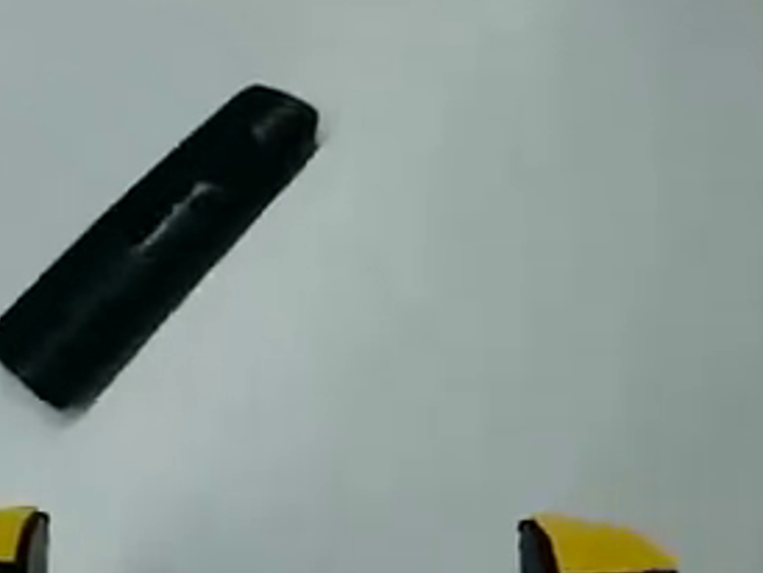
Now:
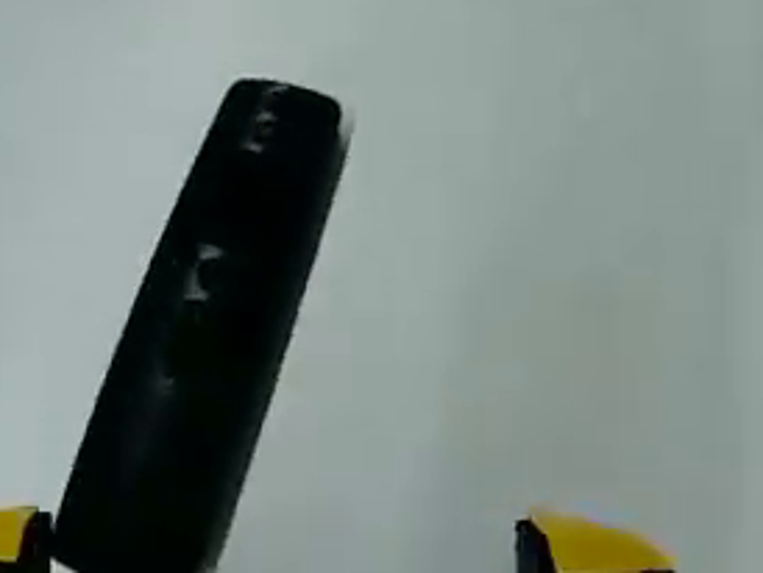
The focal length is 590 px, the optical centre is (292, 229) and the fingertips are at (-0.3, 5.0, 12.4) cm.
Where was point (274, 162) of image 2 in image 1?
[261, 140]
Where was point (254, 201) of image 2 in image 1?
[238, 161]
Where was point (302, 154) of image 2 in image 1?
[283, 140]
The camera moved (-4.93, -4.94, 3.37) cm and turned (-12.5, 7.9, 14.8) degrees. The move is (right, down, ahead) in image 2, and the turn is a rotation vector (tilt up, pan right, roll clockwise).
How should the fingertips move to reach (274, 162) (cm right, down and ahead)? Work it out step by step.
In image 1: (261, 140)
Lens distortion: small
Without the rotation = (261, 140) rotated by (12.5, -7.9, -14.8) degrees = (134, 23)
Disparity in x = 134 - 274 = -140 px
Pixels from centre = 134 - 292 = -158 px
Depth = (focal length × move right - pixels from centre × move ahead) / disparity = (590 × (-4.93) - (-158) × 3.37) / (-140) = (-2908.7 - (-532.46)) / (-140) = -2376.24 / (-140) = 17.0 cm
Right of the camera = (x - centre x) × depth / focal length = (274 - 292) × 17.0 / 590 = -0.5 cm
Down from the camera = (y - centre y) × depth / focal length = (162 - 229) × 17.0 / 590 = -1.9 cm
Offset = (right, down, depth) - fingertips = (-0.5, -1.9, 17.0) - (-0.3, 5.0, 12.4) = (-0.2, -6.9, 4.6) cm
Would the fingertips close on that exact spot? no
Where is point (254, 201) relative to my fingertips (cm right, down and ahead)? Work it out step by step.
In image 1: (238, 161)
Lens distortion: small
Without the rotation = (238, 161) rotated by (12.5, -7.9, -14.8) degrees = (116, 51)
Disparity in y = 51 - 201 = -150 px
Pixels from centre = 51 - 229 = -178 px
Depth = (focal length × move down - pixels from centre × move ahead) / disparity = (590 × (-4.94) - (-178) × 3.37) / (-150) = (-2914.6 - (-599.86)) / (-150) = -2314.74 / (-150) = 15.4 cm
Right of the camera = (x - centre x) × depth / focal length = (254 - 292) × 15.4 / 590 = -1.0 cm
Down from the camera = (y - centre y) × depth / focal length = (201 - 229) × 15.4 / 590 = -0.7 cm
Offset = (right, down, depth) - fingertips = (-1.0, -0.7, 15.4) - (-0.3, 5.0, 12.4) = (-0.7, -5.7, 3.0) cm
Would the fingertips close on that exact spot? no
